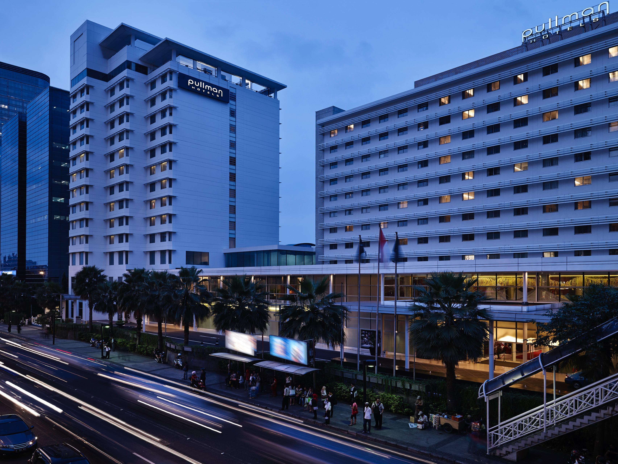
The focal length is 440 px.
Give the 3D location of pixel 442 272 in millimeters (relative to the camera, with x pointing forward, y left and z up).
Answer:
(40906, -12349, -3716)

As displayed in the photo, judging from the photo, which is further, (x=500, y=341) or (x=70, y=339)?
(x=70, y=339)

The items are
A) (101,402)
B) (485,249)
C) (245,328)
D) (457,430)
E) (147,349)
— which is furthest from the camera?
(485,249)

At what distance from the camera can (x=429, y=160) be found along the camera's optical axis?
6969cm

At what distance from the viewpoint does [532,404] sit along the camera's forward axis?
2281 cm

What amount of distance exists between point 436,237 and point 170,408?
162 ft

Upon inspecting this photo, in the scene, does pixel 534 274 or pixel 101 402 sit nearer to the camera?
pixel 101 402

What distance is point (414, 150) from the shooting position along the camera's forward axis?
71375 millimetres

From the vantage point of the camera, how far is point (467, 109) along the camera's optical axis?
65562mm

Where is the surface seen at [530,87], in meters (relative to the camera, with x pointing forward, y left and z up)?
(59.62, -29.89, 19.48)

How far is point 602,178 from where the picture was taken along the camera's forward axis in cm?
5366

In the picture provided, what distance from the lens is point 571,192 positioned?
5603 cm

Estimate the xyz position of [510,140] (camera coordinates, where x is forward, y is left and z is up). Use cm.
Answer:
(6088, -2776, 1266)

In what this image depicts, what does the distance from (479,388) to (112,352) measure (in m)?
46.5

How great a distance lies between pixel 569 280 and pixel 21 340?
7299 cm

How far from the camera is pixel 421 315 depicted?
2670 centimetres

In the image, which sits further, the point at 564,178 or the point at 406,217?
the point at 406,217

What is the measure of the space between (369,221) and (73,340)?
5012 cm

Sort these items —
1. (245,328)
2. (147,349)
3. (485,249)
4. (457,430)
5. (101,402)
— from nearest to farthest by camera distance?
(457,430) → (101,402) → (245,328) → (147,349) → (485,249)

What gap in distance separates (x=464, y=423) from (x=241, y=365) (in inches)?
818

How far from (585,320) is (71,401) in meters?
32.0

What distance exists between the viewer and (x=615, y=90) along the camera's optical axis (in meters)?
52.3

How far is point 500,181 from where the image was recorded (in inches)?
2430
